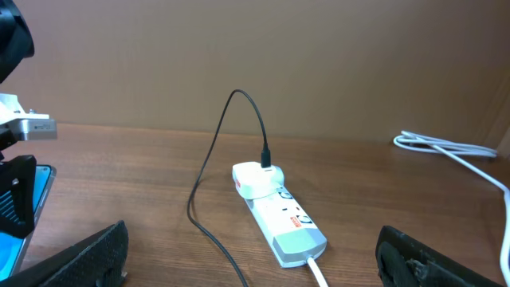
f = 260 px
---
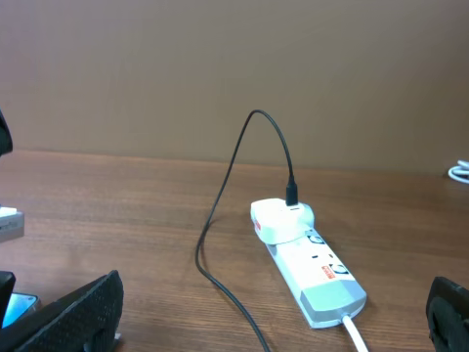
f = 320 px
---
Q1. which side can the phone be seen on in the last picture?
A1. Left.

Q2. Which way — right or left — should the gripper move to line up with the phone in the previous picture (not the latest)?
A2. Left.

